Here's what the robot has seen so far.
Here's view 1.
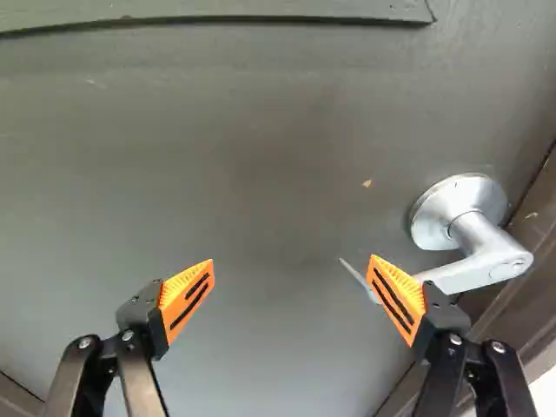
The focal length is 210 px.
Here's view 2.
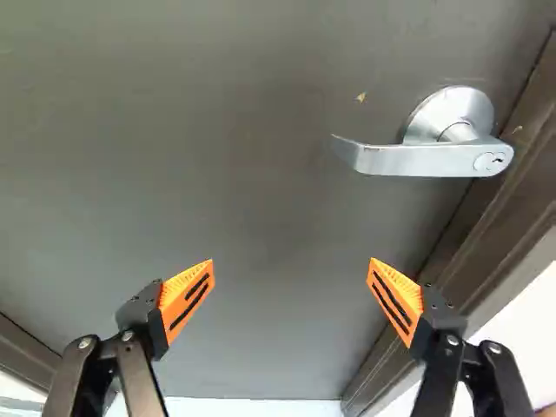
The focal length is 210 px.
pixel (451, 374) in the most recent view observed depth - 8.7 centimeters
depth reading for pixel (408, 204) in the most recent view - 26.5 centimeters
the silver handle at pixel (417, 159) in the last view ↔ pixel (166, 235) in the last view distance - 31.8 centimeters
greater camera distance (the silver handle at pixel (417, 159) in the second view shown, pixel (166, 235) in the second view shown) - pixel (166, 235) in the second view shown
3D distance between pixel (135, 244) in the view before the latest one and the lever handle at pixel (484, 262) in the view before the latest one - 32.1 centimeters
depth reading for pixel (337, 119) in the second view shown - 20.8 centimeters
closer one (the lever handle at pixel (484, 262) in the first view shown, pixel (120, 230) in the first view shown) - the lever handle at pixel (484, 262) in the first view shown
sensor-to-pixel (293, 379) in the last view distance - 62.3 centimeters
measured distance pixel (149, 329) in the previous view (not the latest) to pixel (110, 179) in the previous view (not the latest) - 15.9 centimeters
